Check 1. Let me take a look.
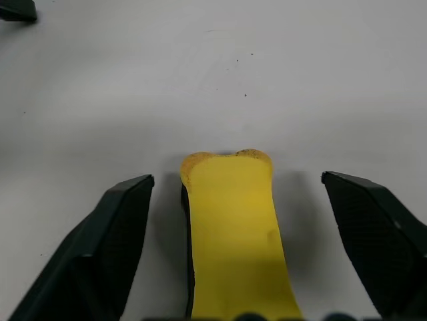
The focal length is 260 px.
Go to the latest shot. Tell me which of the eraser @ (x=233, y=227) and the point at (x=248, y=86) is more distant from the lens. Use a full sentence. Checking the eraser @ (x=233, y=227) against the point at (x=248, y=86), the farther from the camera turns out to be the point at (x=248, y=86).
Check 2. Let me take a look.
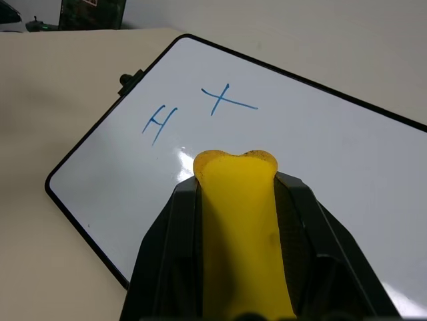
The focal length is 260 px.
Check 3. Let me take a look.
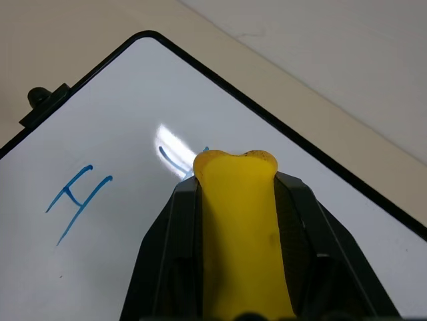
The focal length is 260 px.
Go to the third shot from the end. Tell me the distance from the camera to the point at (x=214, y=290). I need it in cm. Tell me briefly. The depth of the point at (x=214, y=290) is 8.0 cm.
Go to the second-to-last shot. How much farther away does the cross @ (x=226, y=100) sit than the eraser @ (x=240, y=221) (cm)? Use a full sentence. Measured from the camera, the cross @ (x=226, y=100) sits behind the eraser @ (x=240, y=221) by 13.3 cm.
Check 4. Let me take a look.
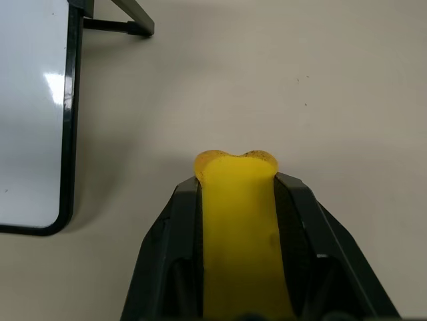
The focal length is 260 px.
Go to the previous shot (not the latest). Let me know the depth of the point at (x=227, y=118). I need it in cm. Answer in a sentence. The camera's distance to the point at (x=227, y=118) comes out to 13.6 cm.
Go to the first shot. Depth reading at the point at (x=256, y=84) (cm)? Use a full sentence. The z-distance from the camera to the point at (x=256, y=84) is 14.3 cm.
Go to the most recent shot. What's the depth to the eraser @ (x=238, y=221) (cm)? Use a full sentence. Along the camera's viewing axis, the eraser @ (x=238, y=221) is 8.7 cm out.
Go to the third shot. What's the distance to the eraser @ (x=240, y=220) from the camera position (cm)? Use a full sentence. The estimated depth of the eraser @ (x=240, y=220) from the camera is 8.9 cm.
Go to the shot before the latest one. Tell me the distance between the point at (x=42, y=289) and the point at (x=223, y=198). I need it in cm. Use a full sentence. The actual distance between the point at (x=42, y=289) and the point at (x=223, y=198) is close to 9.8 cm.
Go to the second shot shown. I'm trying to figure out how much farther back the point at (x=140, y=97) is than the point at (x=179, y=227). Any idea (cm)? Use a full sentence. Along the optical axis, the point at (x=140, y=97) lies beyond the point at (x=179, y=227) by 17.8 cm.
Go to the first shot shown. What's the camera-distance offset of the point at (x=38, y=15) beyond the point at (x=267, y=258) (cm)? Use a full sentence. How much farther the point at (x=38, y=15) is than the point at (x=267, y=258) from the camera: 7.6 cm.
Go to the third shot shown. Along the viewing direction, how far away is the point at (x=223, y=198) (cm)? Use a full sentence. The point at (x=223, y=198) appears at a camera distance of 9.1 cm.
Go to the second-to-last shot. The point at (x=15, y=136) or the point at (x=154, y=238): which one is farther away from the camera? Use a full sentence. Of the point at (x=15, y=136) and the point at (x=154, y=238), the more distant from the viewpoint is the point at (x=15, y=136).
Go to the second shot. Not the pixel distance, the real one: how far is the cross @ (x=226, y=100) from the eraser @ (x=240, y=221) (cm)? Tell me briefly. The cross @ (x=226, y=100) and the eraser @ (x=240, y=221) are 15.0 cm apart.
